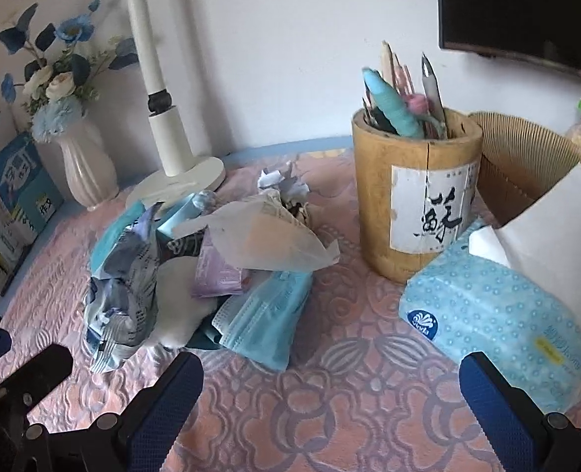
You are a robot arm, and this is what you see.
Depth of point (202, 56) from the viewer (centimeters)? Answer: 40.2 cm
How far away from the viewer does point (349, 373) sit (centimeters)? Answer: 19.0 cm
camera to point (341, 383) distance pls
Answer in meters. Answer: 0.186 m
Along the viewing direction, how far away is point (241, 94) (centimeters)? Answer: 45.1 cm
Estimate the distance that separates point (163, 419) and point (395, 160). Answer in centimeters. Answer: 17.4 cm
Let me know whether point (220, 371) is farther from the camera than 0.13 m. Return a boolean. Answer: true
